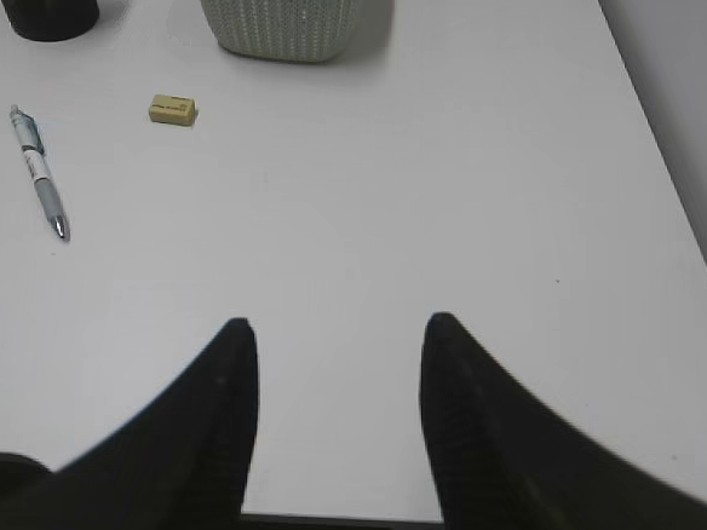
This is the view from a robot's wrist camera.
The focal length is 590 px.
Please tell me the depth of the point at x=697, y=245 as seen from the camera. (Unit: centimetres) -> It's about 43.2 centimetres away.
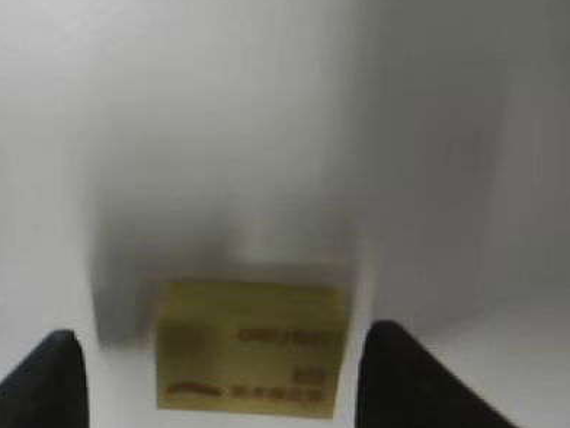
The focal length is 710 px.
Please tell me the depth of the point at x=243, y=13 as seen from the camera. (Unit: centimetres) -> It's about 9.8 centimetres away.
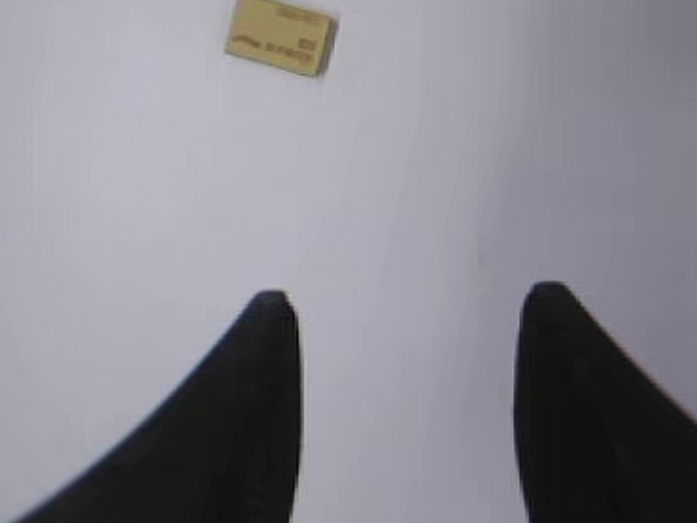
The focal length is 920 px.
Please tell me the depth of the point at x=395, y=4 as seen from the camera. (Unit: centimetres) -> It's about 30.9 centimetres away.
